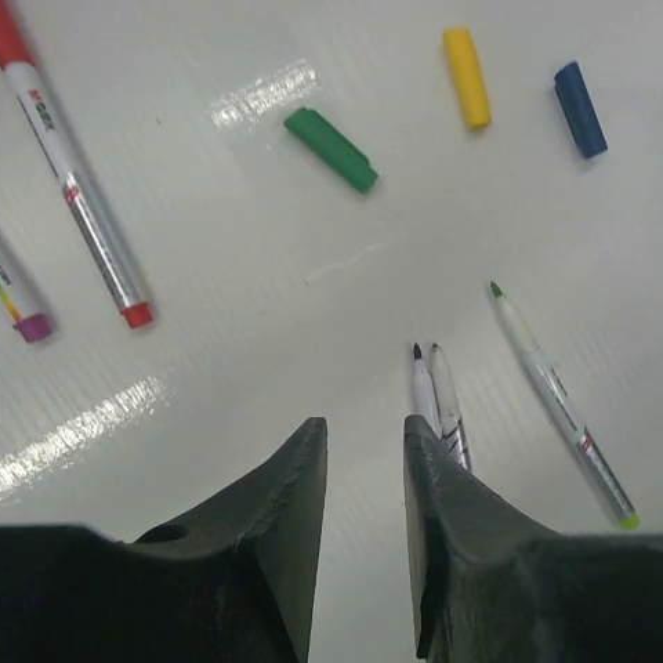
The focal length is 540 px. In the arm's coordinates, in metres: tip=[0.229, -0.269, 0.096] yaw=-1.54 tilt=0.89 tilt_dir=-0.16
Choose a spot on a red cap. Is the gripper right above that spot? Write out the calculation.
Red cap: at (8, 47)
Where the gripper would land: (328, 402)
Gap right in the picture ≈ -0.115 m
Gap up in the picture ≈ 0.126 m
Picture right, in the arm's axes = (cos(yaw), sin(yaw)) = (cos(-1.54), sin(-1.54)) = (0.031, -1.000)
Picture up, in the arm's axes = (-sin(yaw), cos(yaw)) = (1.000, 0.031)
Move = gap right * picture right + gap up * picture up = -0.115 * (0.031, -1.000) + 0.126 * (1.000, 0.031) = (0.122, 0.119) m
New position = tip + move = (0.229, -0.269) + (0.122, 0.119) = (0.351, -0.150) m
Distance to move = sqrt(0.122^2 + 0.119^2) = 0.170 m
Lined up (within 0.02 m)? 0.170 >= 0.02, so no
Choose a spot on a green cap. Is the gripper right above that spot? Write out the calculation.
Green cap: at (307, 123)
Where the gripper would land: (328, 402)
Gap right in the picture ≈ -0.012 m
Gap up in the picture ≈ 0.110 m
Picture right, in the arm's axes = (cos(yaw), sin(yaw)) = (cos(-1.54), sin(-1.54)) = (0.031, -1.000)
Picture up, in the arm's axes = (-sin(yaw), cos(yaw)) = (1.000, 0.031)
Move = gap right * picture right + gap up * picture up = -0.012 * (0.031, -1.000) + 0.110 * (1.000, 0.031) = (0.110, 0.015) m
New position = tip + move = (0.229, -0.269) + (0.110, 0.015) = (0.339, -0.254) m
Distance to move = sqrt(0.110^2 + 0.015^2) = 0.111 m
Lined up (within 0.02 m)? 0.111 >= 0.02, so no
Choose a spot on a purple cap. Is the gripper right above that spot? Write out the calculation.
Purple cap: at (33, 328)
Where the gripper would land: (328, 402)
Gap right in the picture ≈ -0.107 m
Gap up in the picture ≈ 0.028 m
Picture right, in the arm's axes = (cos(yaw), sin(yaw)) = (cos(-1.54), sin(-1.54)) = (0.031, -1.000)
Picture up, in the arm's axes = (-sin(yaw), cos(yaw)) = (1.000, 0.031)
Move = gap right * picture right + gap up * picture up = -0.107 * (0.031, -1.000) + 0.028 * (1.000, 0.031) = (0.025, 0.108) m
New position = tip + move = (0.229, -0.269) + (0.025, 0.108) = (0.254, -0.161) m
Distance to move = sqrt(0.025^2 + 0.108^2) = 0.111 m
Lined up (within 0.02 m)? 0.111 >= 0.02, so no
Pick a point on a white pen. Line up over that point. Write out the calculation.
White pen: at (445, 390)
Where the gripper would land: (328, 402)
Gap right in the picture ≈ 0.049 m
Gap up in the picture ≈ 0.004 m
Picture right, in the arm's axes = (cos(yaw), sin(yaw)) = (cos(-1.54), sin(-1.54)) = (0.031, -1.000)
Picture up, in the arm's axes = (-sin(yaw), cos(yaw)) = (1.000, 0.031)
Move = gap right * picture right + gap up * picture up = 0.049 * (0.031, -1.000) + 0.004 * (1.000, 0.031) = (0.006, -0.049) m
New position = tip + move = (0.229, -0.269) + (0.006, -0.049) = (0.235, -0.318) m
Distance to move = sqrt(0.006^2 + (-0.049)^2) = 0.049 m
Lined up before the move (within 0.02 m)? 0.049 >= 0.02, so no
